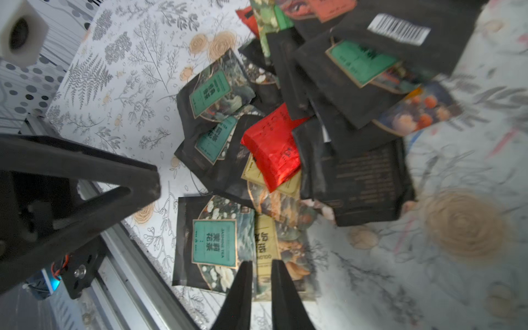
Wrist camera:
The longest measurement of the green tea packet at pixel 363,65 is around 6 cm.
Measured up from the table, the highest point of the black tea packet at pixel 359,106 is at 4 cm.
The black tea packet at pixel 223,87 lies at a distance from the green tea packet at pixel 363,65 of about 13 cm.
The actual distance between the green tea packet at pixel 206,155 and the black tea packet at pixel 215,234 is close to 8 cm.
